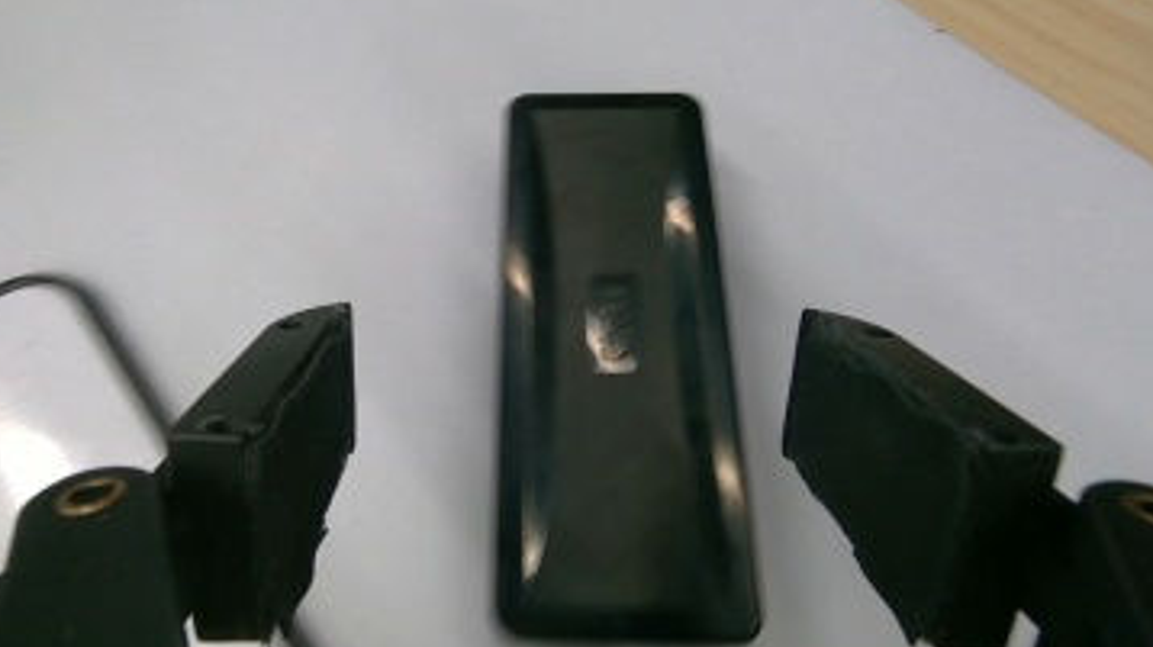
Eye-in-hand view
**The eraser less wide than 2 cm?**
no

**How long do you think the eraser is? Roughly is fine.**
12 cm

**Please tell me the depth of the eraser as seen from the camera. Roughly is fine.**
14 cm

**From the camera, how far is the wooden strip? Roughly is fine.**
22 cm

